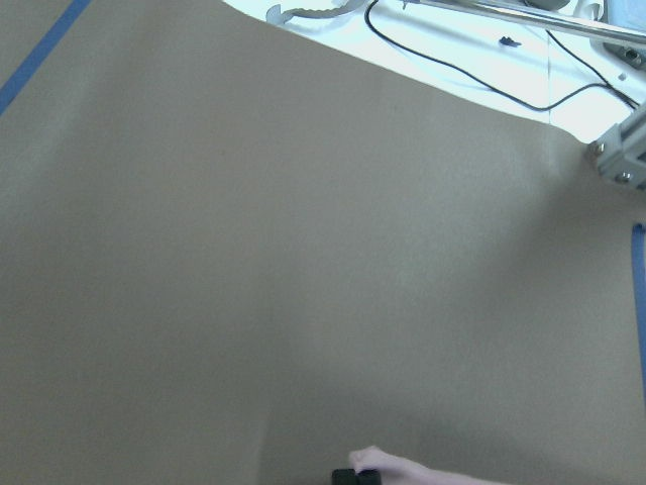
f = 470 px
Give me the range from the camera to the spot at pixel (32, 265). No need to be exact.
22 centimeters.

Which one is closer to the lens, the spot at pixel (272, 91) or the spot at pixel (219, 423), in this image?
The spot at pixel (219, 423).

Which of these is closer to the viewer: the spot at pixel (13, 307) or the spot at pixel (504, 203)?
The spot at pixel (13, 307).

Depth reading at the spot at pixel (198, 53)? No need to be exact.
30 centimeters.

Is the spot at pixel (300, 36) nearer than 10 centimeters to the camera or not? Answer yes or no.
No.

